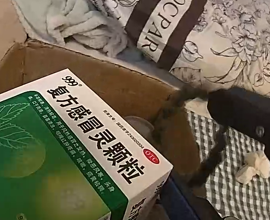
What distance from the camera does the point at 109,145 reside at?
0.107 metres

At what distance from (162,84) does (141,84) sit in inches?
1.11

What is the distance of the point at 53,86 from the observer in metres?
0.129

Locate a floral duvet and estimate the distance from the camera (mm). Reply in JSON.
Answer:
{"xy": [237, 24], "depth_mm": 550}

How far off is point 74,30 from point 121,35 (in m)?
0.115

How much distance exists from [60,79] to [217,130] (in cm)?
46.7

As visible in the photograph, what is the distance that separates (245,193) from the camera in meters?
0.429

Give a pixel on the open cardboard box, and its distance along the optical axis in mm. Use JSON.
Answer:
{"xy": [9, 68], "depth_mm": 255}

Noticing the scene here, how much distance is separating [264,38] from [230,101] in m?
0.599

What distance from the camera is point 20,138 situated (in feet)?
0.326

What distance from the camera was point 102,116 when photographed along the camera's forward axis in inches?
4.69

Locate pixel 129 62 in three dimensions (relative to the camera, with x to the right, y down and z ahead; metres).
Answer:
(-0.012, -0.123, 0.631)

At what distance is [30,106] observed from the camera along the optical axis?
11.4 cm

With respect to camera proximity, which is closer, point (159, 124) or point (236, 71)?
point (159, 124)

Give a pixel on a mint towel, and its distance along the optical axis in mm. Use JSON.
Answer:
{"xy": [48, 1], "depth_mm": 494}

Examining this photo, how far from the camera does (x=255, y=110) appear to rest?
0.372 feet

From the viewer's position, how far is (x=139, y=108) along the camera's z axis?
324 mm

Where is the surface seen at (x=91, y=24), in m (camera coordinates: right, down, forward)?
(-0.097, -0.204, 0.548)

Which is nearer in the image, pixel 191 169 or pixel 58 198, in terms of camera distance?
pixel 58 198

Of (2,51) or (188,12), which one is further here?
(188,12)
